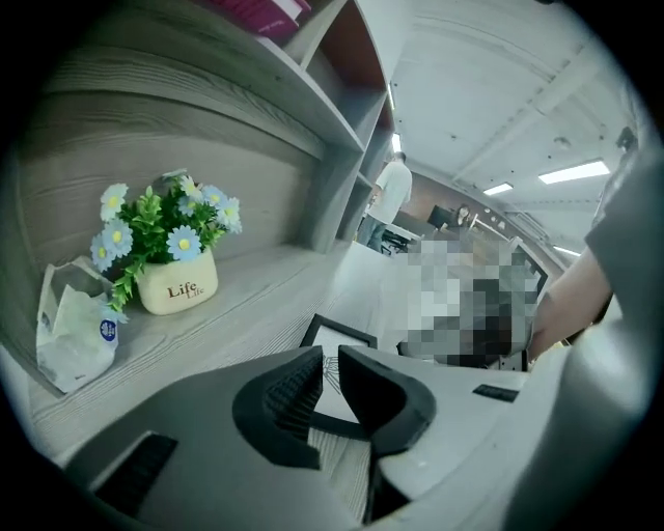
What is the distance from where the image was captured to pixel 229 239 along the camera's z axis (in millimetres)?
305

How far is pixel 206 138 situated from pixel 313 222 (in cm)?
37.0

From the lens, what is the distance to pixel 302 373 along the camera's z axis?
77 mm

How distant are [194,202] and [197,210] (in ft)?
0.04

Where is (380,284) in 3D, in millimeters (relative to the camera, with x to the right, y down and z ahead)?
(145, 62, 453)

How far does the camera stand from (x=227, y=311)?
0.20 m

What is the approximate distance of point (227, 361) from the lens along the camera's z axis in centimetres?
14.5

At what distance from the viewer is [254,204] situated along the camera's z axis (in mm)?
324

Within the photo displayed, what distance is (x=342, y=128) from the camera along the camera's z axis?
259 millimetres

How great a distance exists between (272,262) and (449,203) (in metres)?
5.30

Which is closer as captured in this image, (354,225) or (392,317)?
(392,317)

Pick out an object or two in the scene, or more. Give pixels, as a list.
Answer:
- white packet (72, 335)

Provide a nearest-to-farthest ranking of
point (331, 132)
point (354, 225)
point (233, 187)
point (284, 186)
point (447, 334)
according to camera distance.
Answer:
point (447, 334), point (233, 187), point (331, 132), point (284, 186), point (354, 225)

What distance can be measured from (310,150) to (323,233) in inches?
9.81

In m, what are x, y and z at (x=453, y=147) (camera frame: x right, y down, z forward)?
(2.748, -2.623, 2.497)

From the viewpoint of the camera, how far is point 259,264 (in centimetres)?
34.2

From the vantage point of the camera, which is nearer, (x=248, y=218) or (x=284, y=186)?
(x=248, y=218)

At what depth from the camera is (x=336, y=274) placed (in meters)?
0.42
